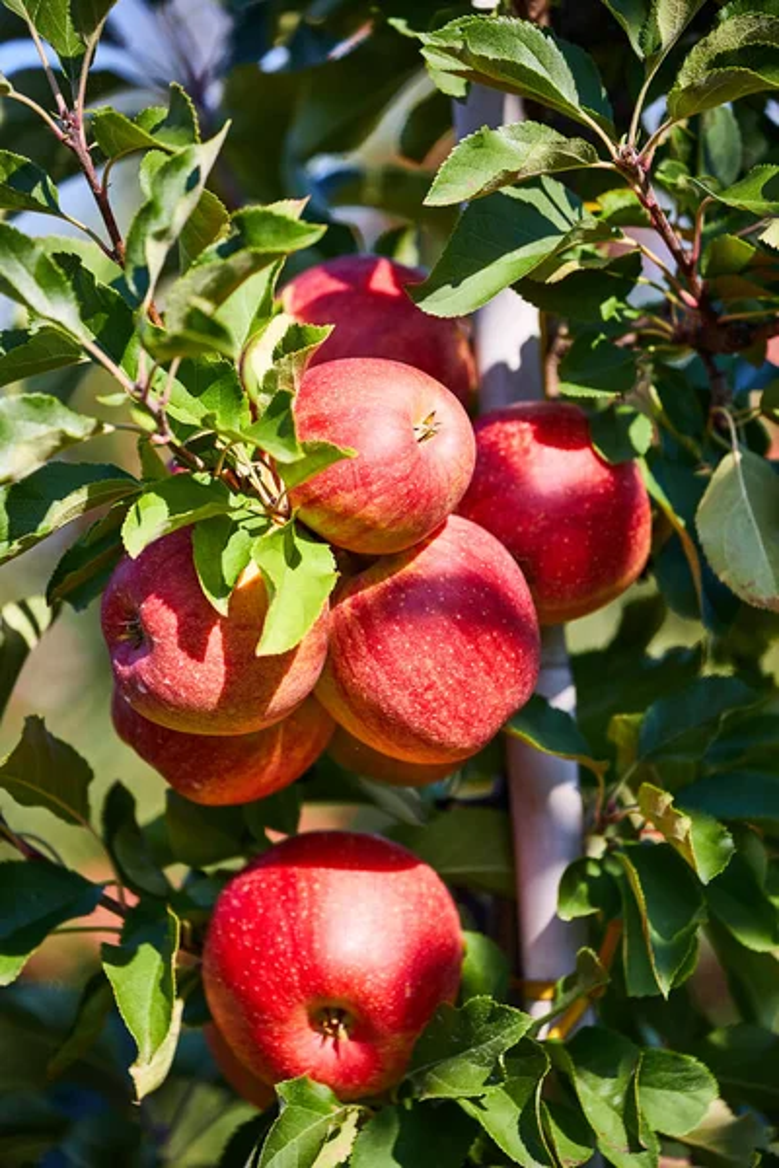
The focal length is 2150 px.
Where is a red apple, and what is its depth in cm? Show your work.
Position in the image: (332, 960)
Edges: (254, 1073), (406, 851)
Size in the image = sqrt((406 - 254)**2 + (1073 - 851)**2) = 269 px
Physical size ~ 8.4 cm
Depth = focal length * physical size / size in the image = 2150 * 8.4 / 269 = 67.1 cm
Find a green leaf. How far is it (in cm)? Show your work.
Position in the image: (503, 246)
Edges: (415, 300), (577, 199)
Size in the image = sqrt((577 - 415)**2 + (300 - 199)**2) = 191 px
Physical size ~ 5.8 cm
Depth = focal length * physical size / size in the image = 2150 * 5.8 / 191 = 65.3 cm
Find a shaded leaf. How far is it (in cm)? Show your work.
Position in the image: (147, 995)
Edges: (139, 915), (150, 1091)
Size in the image = sqrt((150 - 139)**2 + (1091 - 915)**2) = 176 px
Physical size ~ 5.4 cm
Depth = focal length * physical size / size in the image = 2150 * 5.4 / 176 = 66.0 cm
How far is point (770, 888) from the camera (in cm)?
70.1
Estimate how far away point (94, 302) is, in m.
0.59
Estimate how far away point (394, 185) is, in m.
0.90
